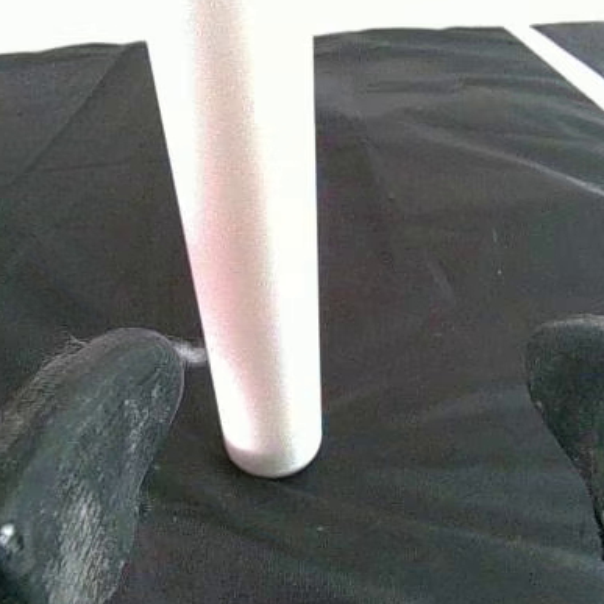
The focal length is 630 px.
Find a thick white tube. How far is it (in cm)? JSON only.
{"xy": [233, 60], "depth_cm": 12.0}
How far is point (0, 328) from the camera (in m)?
0.234
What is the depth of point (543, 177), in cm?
35.1
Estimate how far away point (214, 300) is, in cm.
15.0
